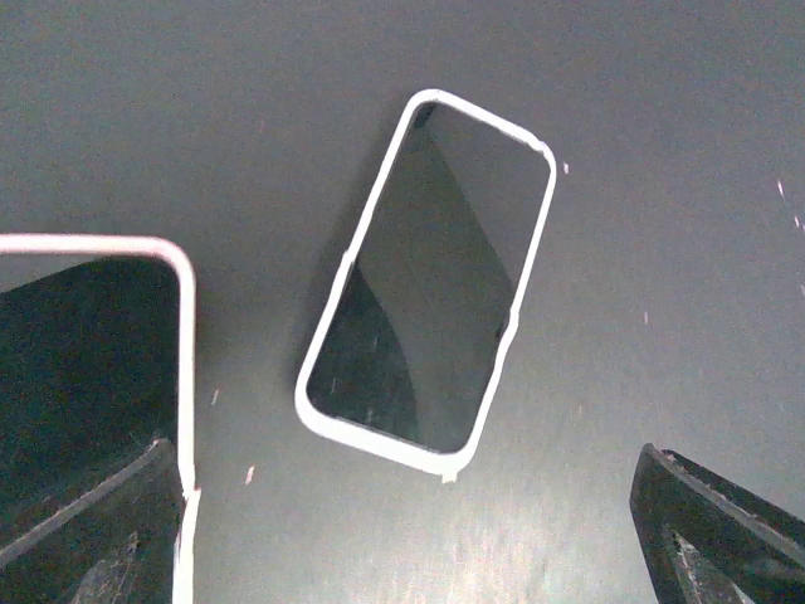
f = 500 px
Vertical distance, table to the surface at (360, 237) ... 0 centimetres
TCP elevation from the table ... 10 centimetres
